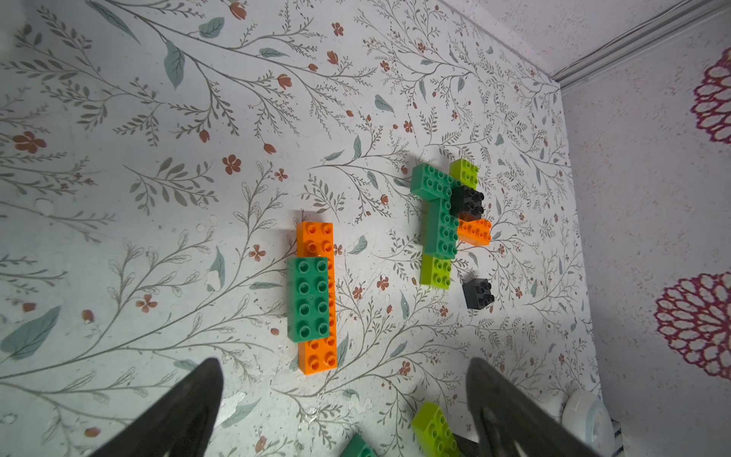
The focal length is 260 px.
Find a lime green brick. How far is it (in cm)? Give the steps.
Pixel: (430, 425)
Edge pixels: (417, 440), (448, 426)
Apparent size = √((448 - 417)² + (440 - 426)²) = 34 px
Real size ≈ 3.7 cm
Distance = focal length · real size / apparent size = 260 · 3.7 / 34 = 28.3 cm
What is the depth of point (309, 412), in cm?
23.9
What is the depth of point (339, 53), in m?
0.309
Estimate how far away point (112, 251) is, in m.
0.188
